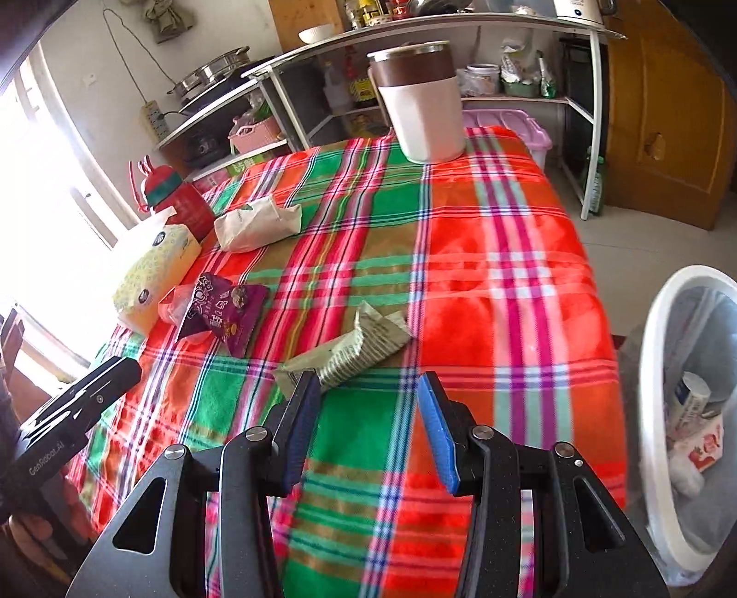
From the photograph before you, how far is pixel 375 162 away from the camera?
30.9 cm

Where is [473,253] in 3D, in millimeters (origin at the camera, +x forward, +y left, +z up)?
(183, -74, 39)

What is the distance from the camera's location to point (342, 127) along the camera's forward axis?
3.538 ft

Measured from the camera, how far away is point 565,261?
156 millimetres

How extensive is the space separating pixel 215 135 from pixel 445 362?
134.0 centimetres

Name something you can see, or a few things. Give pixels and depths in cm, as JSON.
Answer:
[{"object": "green wrapper", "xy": [350, 347], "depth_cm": 15.4}]

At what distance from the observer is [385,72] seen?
202mm

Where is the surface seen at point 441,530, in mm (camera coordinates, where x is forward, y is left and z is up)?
(97, -34, -100)

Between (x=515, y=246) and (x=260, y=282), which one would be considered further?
(x=260, y=282)

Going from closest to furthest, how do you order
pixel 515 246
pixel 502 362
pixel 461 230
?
pixel 502 362 → pixel 515 246 → pixel 461 230

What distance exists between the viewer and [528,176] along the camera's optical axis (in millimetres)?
221

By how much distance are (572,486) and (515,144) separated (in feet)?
1.14

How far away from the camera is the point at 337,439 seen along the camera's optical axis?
0.456 feet

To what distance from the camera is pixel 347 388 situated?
15.5cm

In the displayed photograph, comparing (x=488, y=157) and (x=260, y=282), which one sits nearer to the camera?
(x=260, y=282)

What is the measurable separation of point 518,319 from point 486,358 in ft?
0.10

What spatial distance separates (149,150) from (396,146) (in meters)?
1.28

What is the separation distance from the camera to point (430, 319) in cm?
16.4
